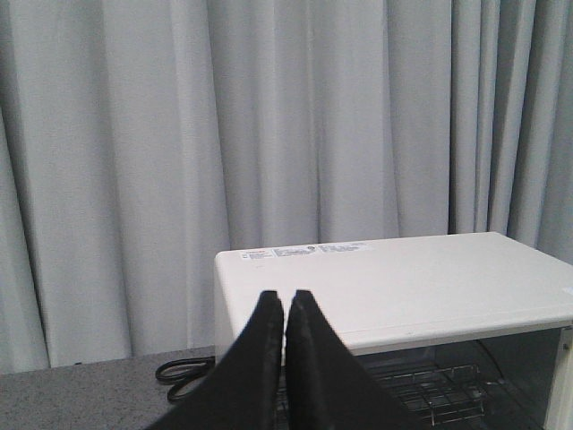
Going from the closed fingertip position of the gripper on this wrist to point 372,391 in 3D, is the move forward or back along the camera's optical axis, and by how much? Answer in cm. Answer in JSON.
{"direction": "back", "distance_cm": 4.7}

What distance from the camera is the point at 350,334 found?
0.317m

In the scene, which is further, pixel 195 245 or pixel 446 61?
pixel 446 61

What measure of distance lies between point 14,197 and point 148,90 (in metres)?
0.213

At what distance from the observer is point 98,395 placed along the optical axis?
559mm

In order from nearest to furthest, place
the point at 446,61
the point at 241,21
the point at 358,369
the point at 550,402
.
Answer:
the point at 358,369 < the point at 550,402 < the point at 241,21 < the point at 446,61

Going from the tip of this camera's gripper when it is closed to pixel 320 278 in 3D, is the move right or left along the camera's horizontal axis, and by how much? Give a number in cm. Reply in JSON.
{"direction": "right", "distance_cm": 3.2}

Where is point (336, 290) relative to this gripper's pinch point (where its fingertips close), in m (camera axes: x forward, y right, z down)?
(0.270, 0.043, 0.049)

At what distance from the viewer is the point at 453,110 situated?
712mm

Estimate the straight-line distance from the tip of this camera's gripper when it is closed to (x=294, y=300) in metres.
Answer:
0.017

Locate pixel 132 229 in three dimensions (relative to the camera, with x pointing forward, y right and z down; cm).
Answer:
(61.9, -21.5, 4.6)

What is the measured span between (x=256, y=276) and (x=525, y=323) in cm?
22.4

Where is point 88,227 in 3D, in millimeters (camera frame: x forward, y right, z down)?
(587, -263, 40)

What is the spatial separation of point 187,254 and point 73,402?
223 mm

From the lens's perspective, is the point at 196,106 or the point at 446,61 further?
the point at 446,61

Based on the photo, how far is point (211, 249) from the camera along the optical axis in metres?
0.632

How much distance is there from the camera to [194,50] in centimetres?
57.0

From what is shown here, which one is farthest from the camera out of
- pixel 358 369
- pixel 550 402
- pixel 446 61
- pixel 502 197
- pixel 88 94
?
pixel 502 197

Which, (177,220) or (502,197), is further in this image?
(502,197)

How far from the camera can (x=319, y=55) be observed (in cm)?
65.8

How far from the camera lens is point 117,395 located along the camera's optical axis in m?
0.559

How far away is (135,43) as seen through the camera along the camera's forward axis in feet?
1.872

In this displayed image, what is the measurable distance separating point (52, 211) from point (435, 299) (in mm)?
474

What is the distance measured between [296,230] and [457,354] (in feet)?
0.929

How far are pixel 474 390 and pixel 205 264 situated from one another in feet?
1.219

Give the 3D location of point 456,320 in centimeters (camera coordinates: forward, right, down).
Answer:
(33.9, 12.9, 9.4)

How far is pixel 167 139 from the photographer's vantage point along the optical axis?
0.603 m
